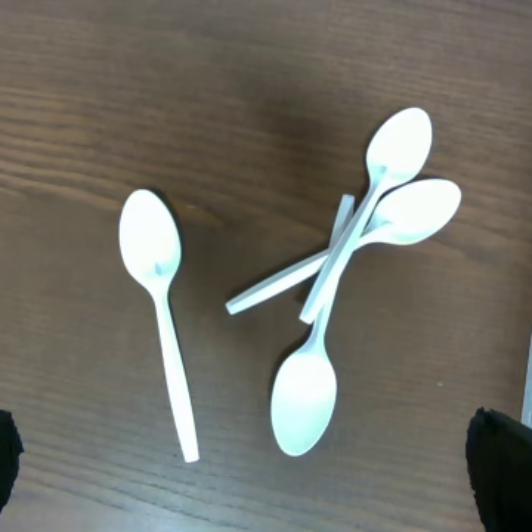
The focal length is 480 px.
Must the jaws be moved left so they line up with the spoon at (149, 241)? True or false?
True

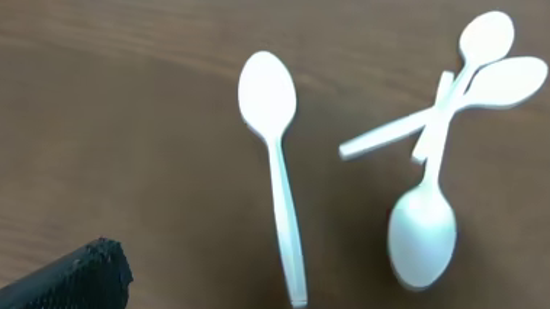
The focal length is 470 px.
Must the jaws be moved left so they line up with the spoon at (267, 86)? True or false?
True

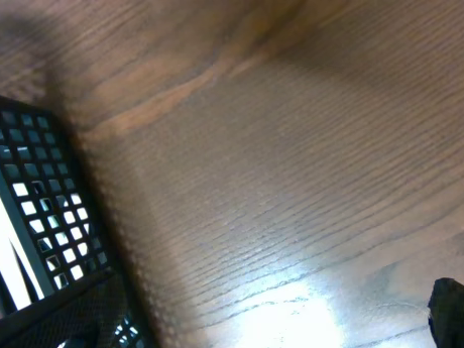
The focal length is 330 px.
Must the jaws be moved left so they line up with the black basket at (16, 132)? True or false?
True

